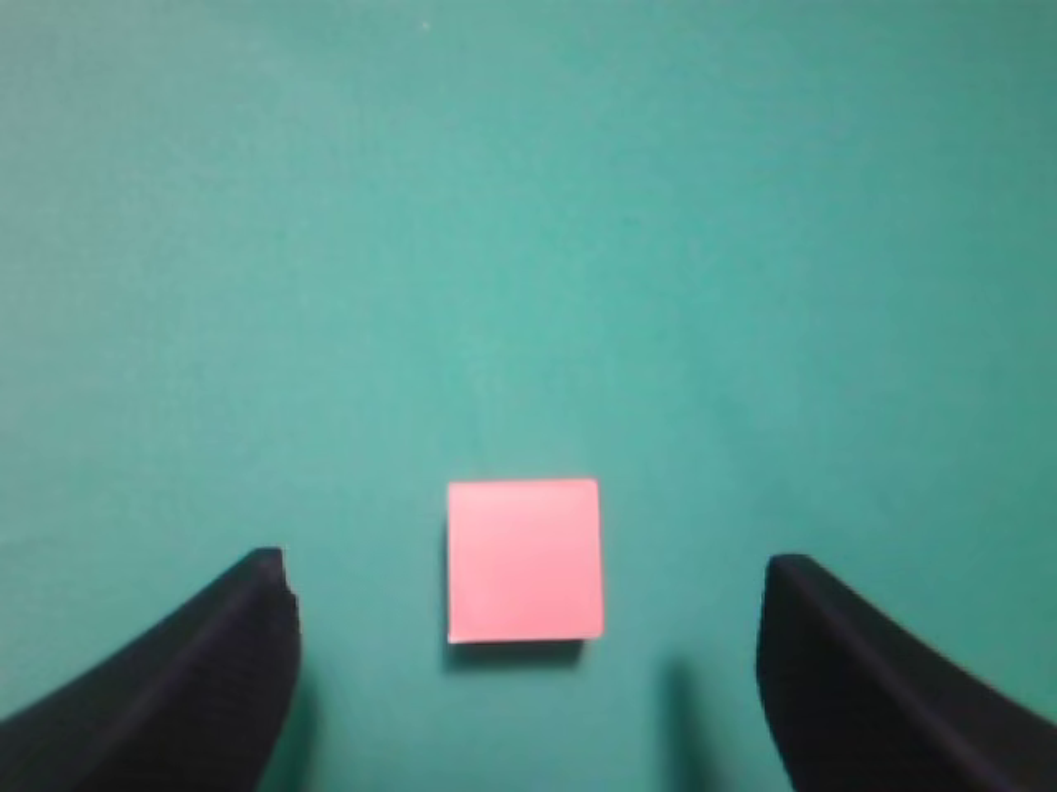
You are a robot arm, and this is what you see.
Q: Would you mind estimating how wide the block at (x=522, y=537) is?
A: ~3.0 cm
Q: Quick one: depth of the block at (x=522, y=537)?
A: ~15.8 cm
